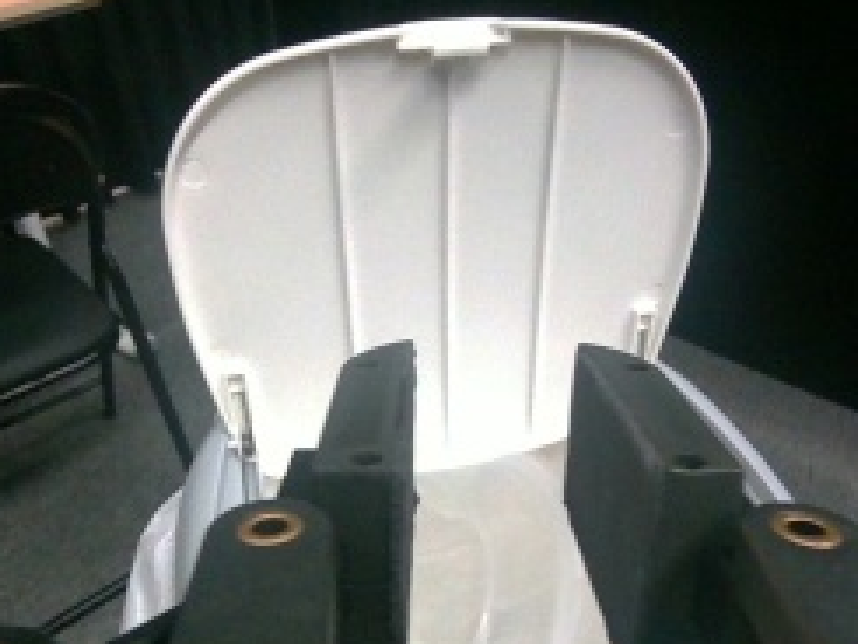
From the image, the width of the lid is estimated at 0.169m.
In camera coordinates, the lid has a depth of 0.225m.
